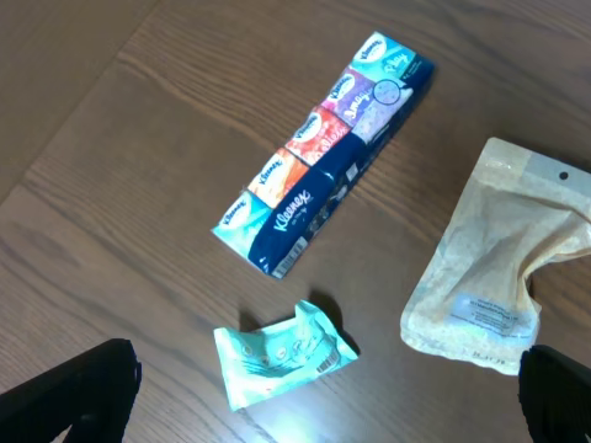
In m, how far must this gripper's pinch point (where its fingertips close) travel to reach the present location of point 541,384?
0.048

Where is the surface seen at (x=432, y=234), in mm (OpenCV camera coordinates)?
(142, 13, 404)

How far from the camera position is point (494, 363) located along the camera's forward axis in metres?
0.340

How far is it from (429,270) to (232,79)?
1.048ft

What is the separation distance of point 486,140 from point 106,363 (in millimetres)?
427

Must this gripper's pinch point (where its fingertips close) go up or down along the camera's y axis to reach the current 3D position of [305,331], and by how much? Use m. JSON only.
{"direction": "down", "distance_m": 0.069}

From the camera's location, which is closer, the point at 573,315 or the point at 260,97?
the point at 573,315

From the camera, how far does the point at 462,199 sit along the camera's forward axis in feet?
1.321

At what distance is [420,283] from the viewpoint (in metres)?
0.387

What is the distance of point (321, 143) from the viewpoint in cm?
38.3

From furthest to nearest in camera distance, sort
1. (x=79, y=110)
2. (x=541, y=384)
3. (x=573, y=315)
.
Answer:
(x=79, y=110) > (x=573, y=315) > (x=541, y=384)

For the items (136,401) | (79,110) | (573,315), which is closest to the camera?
(573,315)

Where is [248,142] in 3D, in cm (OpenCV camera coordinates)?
(-5.3, -9.1, 46.6)

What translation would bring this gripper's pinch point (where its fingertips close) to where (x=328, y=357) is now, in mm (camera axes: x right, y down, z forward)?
(24, 92, 273)

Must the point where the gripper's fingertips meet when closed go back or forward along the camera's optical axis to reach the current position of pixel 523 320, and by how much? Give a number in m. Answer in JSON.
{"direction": "forward", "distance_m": 0.222}

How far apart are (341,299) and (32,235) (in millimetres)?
369

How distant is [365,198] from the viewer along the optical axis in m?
0.426

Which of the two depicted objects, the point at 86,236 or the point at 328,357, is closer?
the point at 328,357

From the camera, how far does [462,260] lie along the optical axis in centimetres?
37.8

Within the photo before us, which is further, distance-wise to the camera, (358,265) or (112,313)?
(112,313)

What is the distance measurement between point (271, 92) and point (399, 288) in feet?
0.880

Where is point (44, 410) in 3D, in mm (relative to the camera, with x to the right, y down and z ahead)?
(-42, 32, 71)

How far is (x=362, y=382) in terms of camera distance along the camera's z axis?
38.5 centimetres

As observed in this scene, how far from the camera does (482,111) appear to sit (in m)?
0.424

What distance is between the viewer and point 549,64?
422 mm

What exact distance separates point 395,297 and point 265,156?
0.210m

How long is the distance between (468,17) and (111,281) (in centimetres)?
50.8
